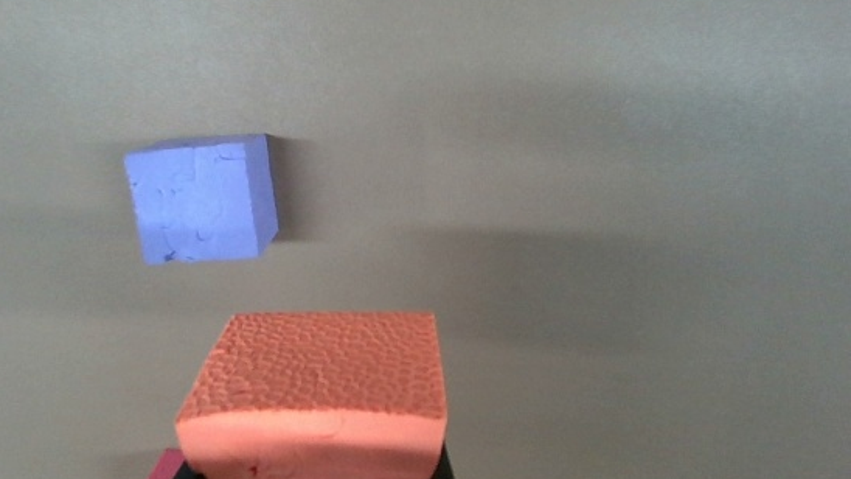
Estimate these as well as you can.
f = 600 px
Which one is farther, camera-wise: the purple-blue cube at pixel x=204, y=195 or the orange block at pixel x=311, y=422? That would be the purple-blue cube.
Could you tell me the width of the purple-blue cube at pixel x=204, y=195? It's about 74 mm across.
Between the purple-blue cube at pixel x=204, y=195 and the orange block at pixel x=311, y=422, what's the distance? I'd say 197 mm.
